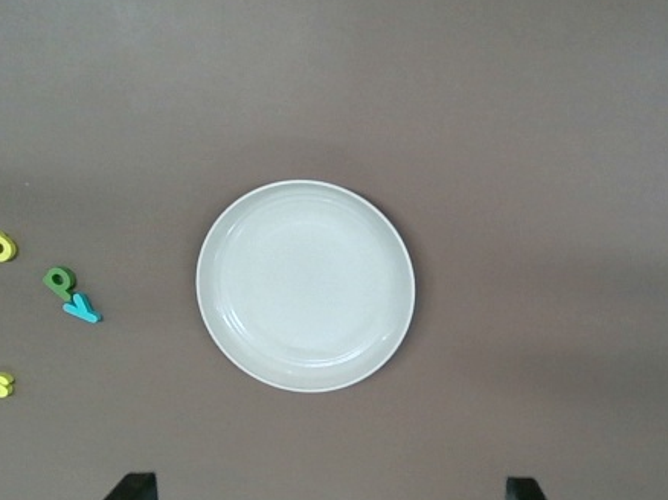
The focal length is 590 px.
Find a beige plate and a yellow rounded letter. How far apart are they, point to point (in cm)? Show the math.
Beige plate: pixel (307, 287), depth ≈ 55.0 cm
Yellow rounded letter: pixel (0, 247), depth ≈ 56.7 cm
Offset in the image plane ≈ 30.2 cm
Depth offset = 56.7 - 55.0 = 1.7 cm
Total distance = √(offset in the image plane² + depth offset²) = √(30.2² + 1.7²) = 30.2 cm
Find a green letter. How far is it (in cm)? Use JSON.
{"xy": [60, 281], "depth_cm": 57.2}
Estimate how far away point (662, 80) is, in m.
0.49
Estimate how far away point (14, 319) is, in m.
0.59
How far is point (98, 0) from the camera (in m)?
0.51
